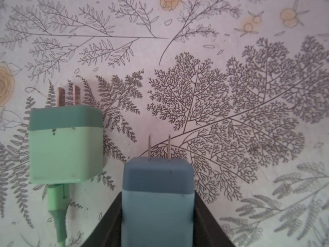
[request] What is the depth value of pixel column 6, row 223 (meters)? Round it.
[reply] Its depth is about 0.11 m.
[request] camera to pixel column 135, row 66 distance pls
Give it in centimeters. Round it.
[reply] Around 11 cm.
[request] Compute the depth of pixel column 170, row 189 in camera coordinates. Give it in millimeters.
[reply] It's roughly 73 mm from the lens.
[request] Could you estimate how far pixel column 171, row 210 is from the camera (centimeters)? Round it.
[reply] Its depth is about 7 cm.
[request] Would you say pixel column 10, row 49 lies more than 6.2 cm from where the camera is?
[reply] yes
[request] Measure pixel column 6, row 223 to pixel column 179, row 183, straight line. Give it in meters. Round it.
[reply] Best guess: 0.15 m.
